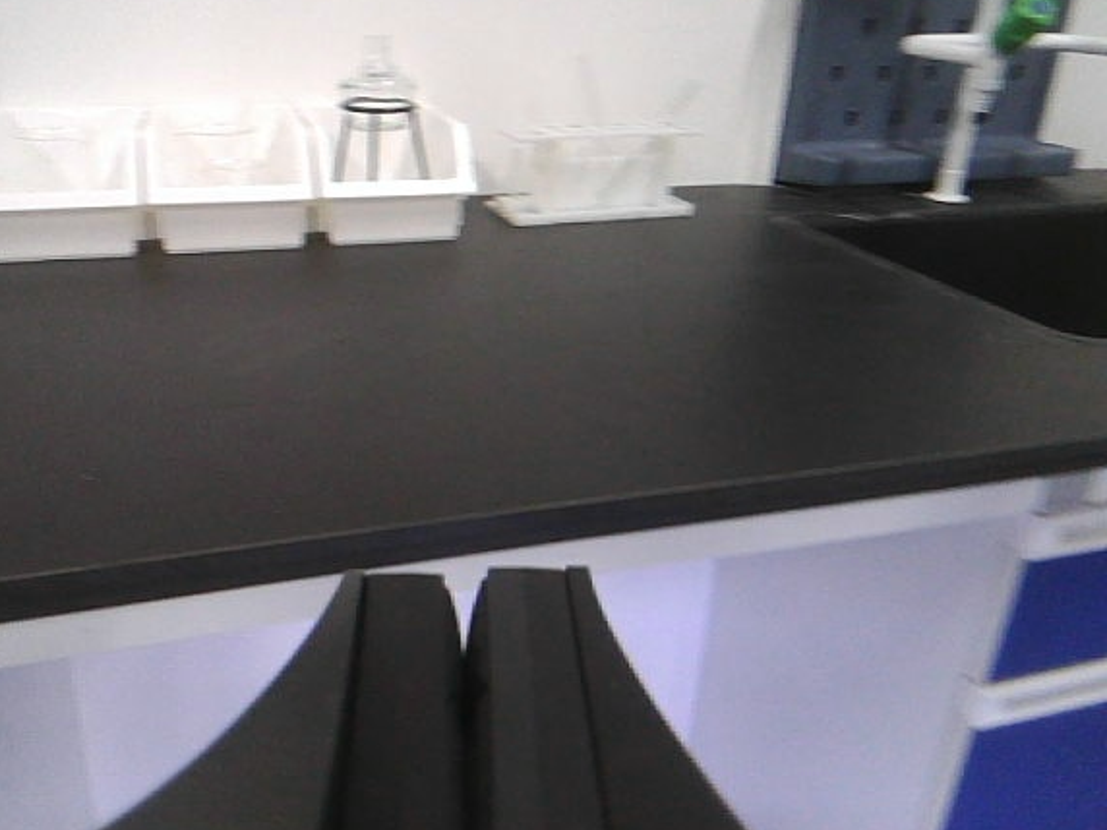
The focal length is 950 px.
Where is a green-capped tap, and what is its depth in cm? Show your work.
Location: (1032, 14)
Edge pixels: (1009, 4), (1053, 25)
Span in the image = sqrt((1053 - 1009)**2 + (25 - 4)**2) = 49 px
Actual span ~ 4.6 cm
Depth = focal length * actual span / span in the image = 950 * 4.6 / 49 = 89.2 cm
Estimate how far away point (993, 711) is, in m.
0.700
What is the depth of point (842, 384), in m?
0.653
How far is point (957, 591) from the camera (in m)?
0.708
